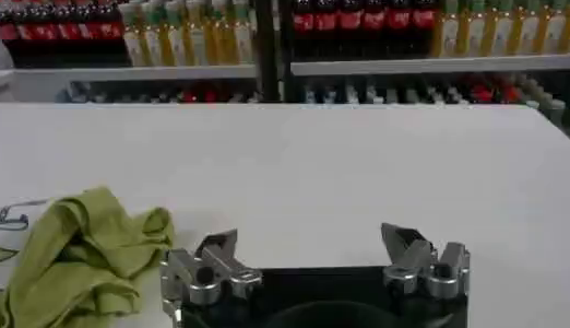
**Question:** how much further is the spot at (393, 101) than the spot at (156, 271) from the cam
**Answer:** Around 34.4 inches, I think.

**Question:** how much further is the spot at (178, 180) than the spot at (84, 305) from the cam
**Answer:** Around 6.5 inches, I think.

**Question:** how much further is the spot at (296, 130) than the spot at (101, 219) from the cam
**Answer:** Around 9.7 inches, I think.

